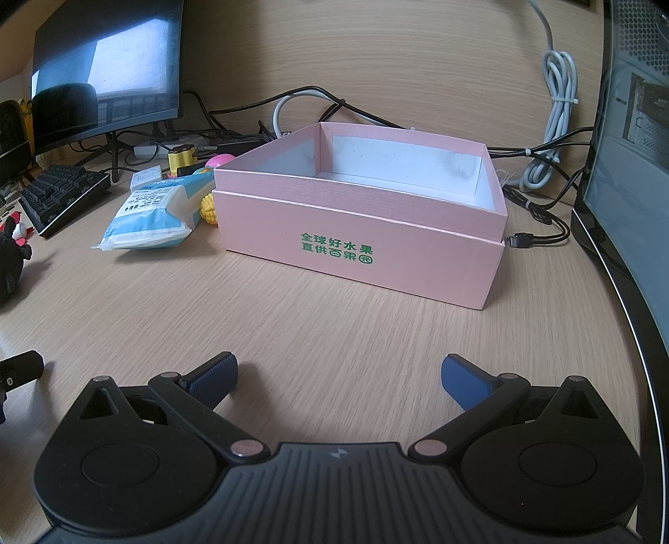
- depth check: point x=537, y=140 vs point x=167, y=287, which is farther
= point x=537, y=140
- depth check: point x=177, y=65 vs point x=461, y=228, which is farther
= point x=177, y=65
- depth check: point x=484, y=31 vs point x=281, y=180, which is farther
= point x=484, y=31
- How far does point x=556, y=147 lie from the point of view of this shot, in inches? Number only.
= 11.7
